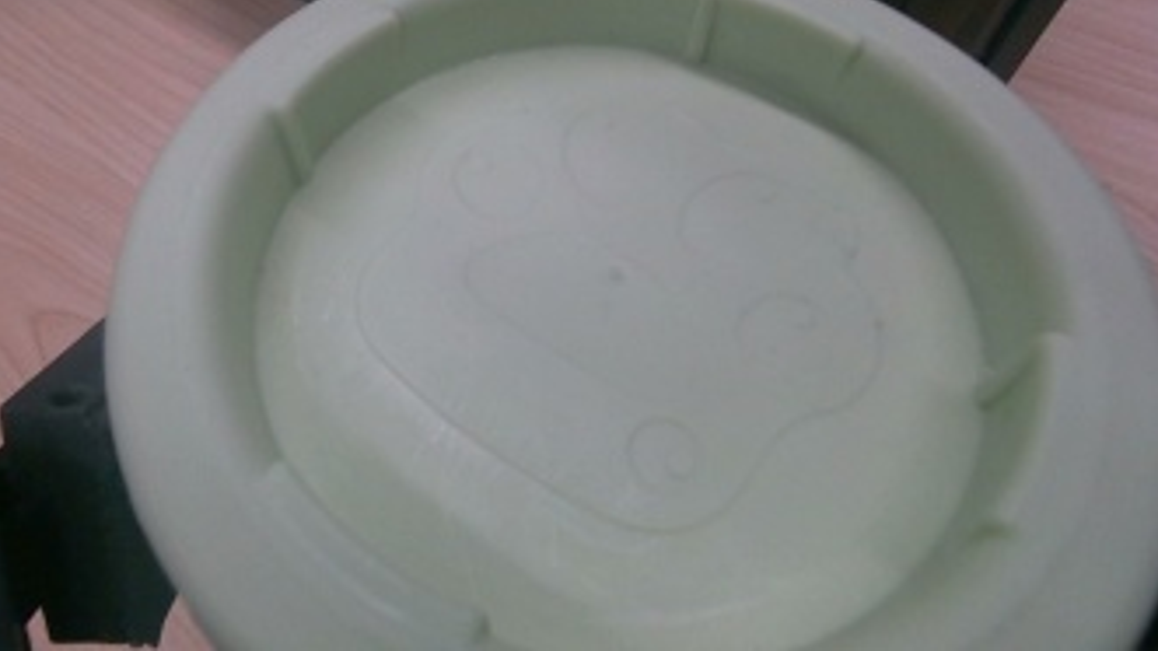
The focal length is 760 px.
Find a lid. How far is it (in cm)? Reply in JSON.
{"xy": [641, 344], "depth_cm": 7.7}
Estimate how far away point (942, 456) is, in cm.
6.9
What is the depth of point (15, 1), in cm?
31.2
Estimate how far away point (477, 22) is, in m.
0.100
